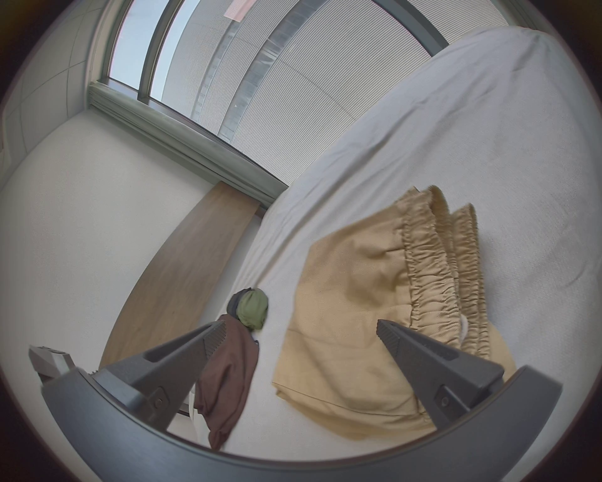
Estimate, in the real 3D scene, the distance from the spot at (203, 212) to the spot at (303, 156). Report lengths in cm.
79.6 centimeters

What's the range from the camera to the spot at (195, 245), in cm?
89.1 centimeters

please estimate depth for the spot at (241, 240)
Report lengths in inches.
45.2 inches

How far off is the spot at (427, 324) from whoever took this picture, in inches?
3.9 inches

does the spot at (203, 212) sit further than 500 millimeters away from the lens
Yes

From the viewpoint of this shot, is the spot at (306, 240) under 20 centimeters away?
No

